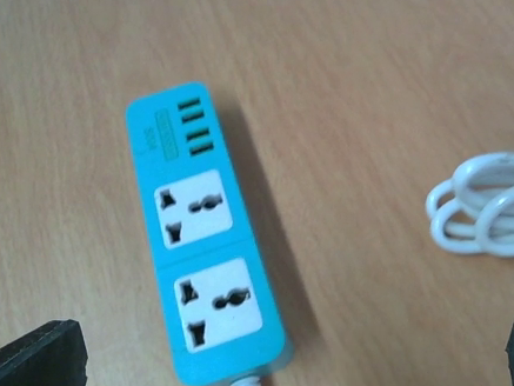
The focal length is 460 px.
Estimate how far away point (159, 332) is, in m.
0.230
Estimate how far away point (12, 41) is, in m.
0.335
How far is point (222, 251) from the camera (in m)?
0.215
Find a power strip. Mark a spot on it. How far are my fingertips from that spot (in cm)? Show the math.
Where the fingertips would meet: at (294, 345), depth ≈ 9.5 cm
Power strip: at (222, 323), depth ≈ 20.0 cm
Ahead = object depth - fingertip depth = 20.0 - 9.5 = 10.5 cm
Right of the fingertips ≈ -3.1 cm
Down from the fingertips ≈ 2.7 cm
Straight-line distance = √(ahead² + right² + down²) = √(10.5² + (-3.1)² + 2.7²) = 11.3 cm
